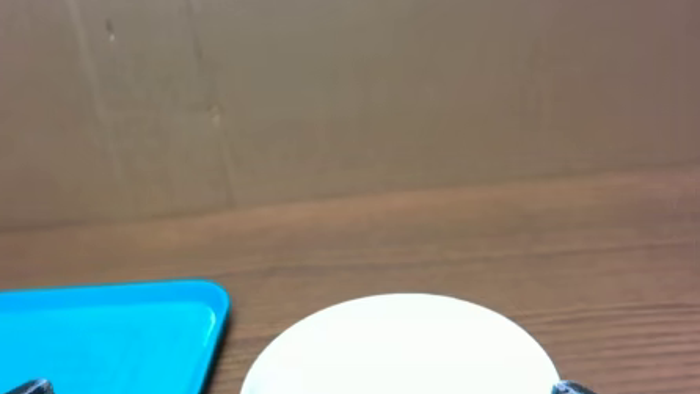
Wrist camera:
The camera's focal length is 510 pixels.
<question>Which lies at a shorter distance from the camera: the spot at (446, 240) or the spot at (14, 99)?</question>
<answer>the spot at (446, 240)</answer>
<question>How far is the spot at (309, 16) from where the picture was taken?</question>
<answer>Roughly 21.8 inches.</answer>
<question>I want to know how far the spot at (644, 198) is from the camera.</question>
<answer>21.7 inches from the camera.</answer>
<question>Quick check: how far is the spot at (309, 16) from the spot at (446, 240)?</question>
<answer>10.9 inches or so.</answer>
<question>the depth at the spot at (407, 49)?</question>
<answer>22.3 inches from the camera.</answer>
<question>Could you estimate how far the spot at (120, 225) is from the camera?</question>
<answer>Estimated at 24.9 inches.</answer>
